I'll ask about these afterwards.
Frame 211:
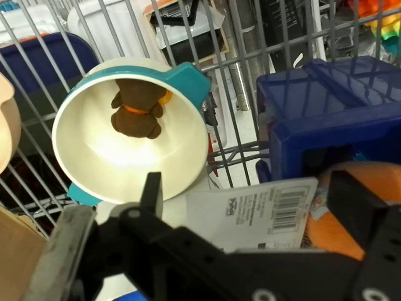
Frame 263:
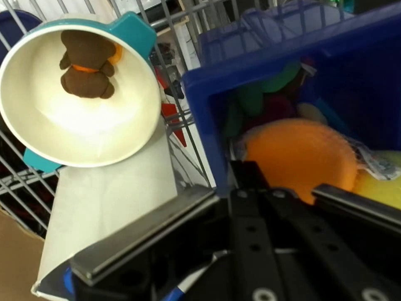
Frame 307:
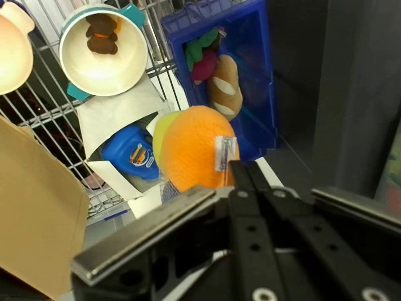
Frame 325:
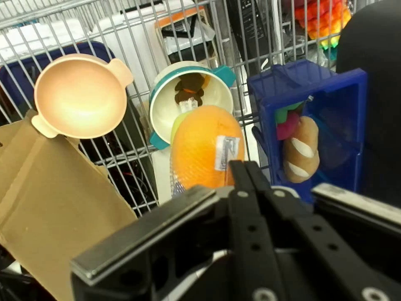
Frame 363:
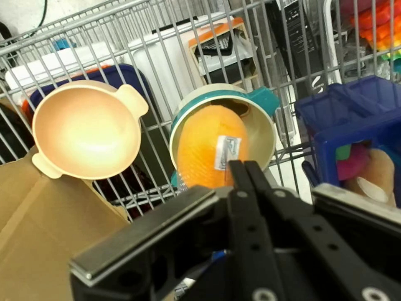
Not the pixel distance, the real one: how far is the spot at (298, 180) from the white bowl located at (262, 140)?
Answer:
Roughly 12.5 centimeters.
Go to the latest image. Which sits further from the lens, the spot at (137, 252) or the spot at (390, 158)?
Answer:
My answer is the spot at (390, 158).
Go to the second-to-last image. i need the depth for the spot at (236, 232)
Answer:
It's roughly 9.3 centimeters from the lens.
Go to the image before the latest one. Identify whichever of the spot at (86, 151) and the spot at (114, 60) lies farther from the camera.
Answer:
That would be the spot at (86, 151).
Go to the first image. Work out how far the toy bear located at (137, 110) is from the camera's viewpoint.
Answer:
It's 25.8 centimeters away.
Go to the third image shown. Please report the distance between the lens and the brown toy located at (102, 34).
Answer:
The brown toy located at (102, 34) sits about 43.9 centimeters away.
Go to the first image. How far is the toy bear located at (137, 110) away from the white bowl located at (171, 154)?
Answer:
My estimate is 5.5 centimeters.
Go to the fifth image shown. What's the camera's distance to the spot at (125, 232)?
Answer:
Maybe 10.0 centimeters.
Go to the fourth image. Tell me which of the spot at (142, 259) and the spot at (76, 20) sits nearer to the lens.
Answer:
The nearer one is the spot at (142, 259).
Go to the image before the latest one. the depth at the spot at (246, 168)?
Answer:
Looks like 15.9 centimeters.
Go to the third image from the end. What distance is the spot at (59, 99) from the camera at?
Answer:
Approximately 51.9 centimeters.
